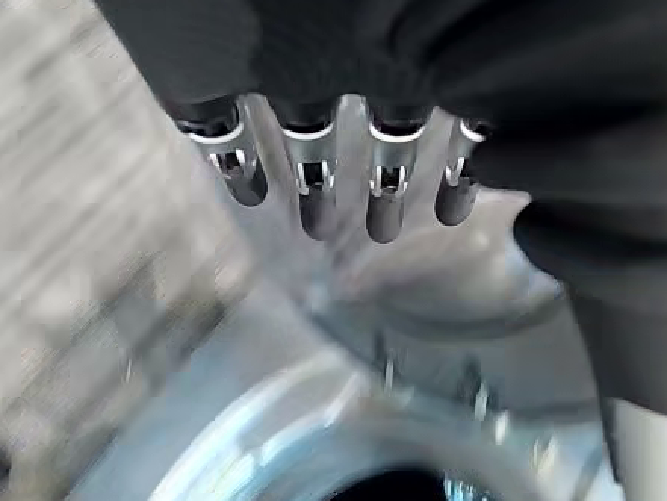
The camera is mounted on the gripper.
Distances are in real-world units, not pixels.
Find the distance between pixel (646, 441) and pixel (53, 174). Say it as you would aloud.
six hundred thirty-eight millimetres
Which one is deeper in the image, pixel (440, 99) or pixel (206, 91)?
pixel (206, 91)
I'm trying to figure out how much farther back pixel (64, 267) is than pixel (646, 441). Any idea? Say it as you would aloud.
five hundred twenty-three millimetres
Camera-to-pixel (596, 439) range? Say it as you would aloud.
two hundred eighty-two millimetres
How far into the scene is pixel (570, 471), counting from the camera? Say it as you would aloud.
two hundred seventy-eight millimetres
How far apart, point to point, are pixel (440, 99) and pixel (206, 91)? Say it as you would aloud.
forty-eight millimetres
